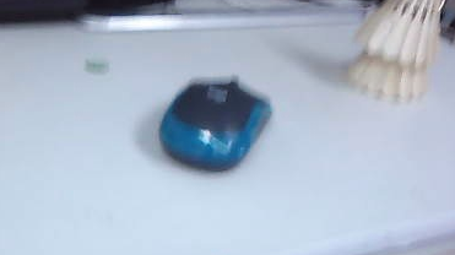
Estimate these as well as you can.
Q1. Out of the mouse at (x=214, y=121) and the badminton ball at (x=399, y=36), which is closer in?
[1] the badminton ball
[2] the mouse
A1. [2]

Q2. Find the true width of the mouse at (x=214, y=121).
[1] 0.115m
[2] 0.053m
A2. [2]

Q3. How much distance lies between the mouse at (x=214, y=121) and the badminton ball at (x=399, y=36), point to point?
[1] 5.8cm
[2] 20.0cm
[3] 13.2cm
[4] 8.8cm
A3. [2]

